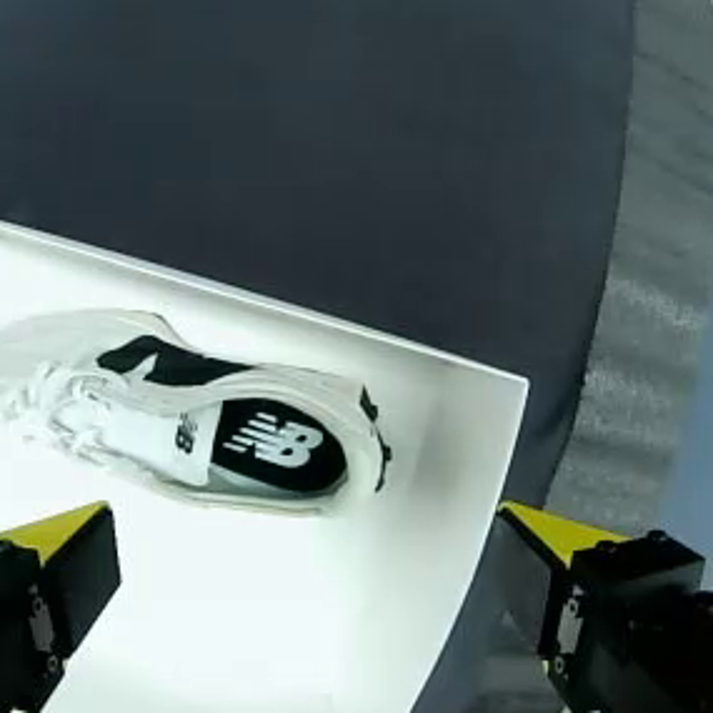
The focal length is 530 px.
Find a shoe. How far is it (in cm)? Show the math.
Position in the image: (103, 386)
Opposite edges: (155, 486), (199, 353)
Span in pixels = √((199 − 155)² + (486 − 353)²) = 140 px
Actual span ≈ 8.3 cm
Distance = focal length × actual span / span in pixels = 530 × 8.3 / 140 = 31.4 cm
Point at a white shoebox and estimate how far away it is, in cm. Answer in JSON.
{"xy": [253, 664], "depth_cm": 36.2}
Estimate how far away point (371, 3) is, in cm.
39.2
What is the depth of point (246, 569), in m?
0.367
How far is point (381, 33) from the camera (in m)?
0.390
